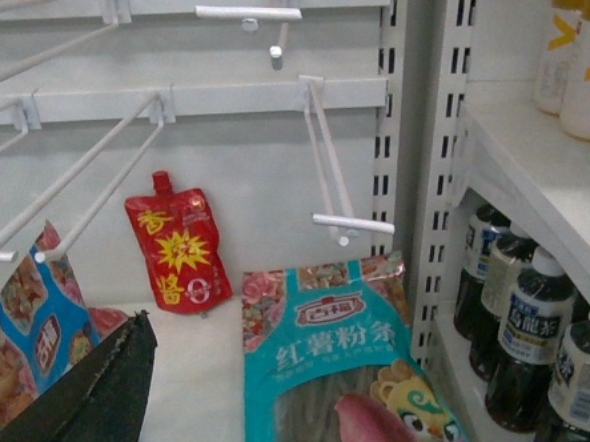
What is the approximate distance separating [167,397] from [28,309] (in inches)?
8.81

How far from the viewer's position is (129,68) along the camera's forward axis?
1.730 ft

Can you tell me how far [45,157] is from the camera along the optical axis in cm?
57.5

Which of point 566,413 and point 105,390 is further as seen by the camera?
point 566,413

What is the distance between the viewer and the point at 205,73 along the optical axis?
0.536 meters

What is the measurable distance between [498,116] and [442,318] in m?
0.300

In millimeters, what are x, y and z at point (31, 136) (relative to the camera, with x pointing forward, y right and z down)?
(563, -270, -87)

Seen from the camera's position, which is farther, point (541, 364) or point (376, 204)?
point (376, 204)

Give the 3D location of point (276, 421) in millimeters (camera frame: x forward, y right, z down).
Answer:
(483, -16, 181)

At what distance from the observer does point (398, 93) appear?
578 mm

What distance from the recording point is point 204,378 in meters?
0.567

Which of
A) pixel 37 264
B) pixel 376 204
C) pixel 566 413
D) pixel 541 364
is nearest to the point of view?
pixel 37 264

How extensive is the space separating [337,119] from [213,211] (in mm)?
177

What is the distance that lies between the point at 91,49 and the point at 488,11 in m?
0.391

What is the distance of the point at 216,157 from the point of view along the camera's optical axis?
0.591 m

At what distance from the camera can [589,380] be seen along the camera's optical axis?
16.08 inches

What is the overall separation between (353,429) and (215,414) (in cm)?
15.1

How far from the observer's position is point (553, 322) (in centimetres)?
46.9

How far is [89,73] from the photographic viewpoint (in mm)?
528

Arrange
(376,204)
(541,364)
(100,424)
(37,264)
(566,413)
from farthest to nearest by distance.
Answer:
(376,204), (541,364), (566,413), (37,264), (100,424)

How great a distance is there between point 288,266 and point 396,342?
187mm

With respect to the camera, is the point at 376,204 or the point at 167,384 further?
the point at 376,204

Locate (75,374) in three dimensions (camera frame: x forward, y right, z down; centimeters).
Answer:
(8.2, -3.3, 2.3)
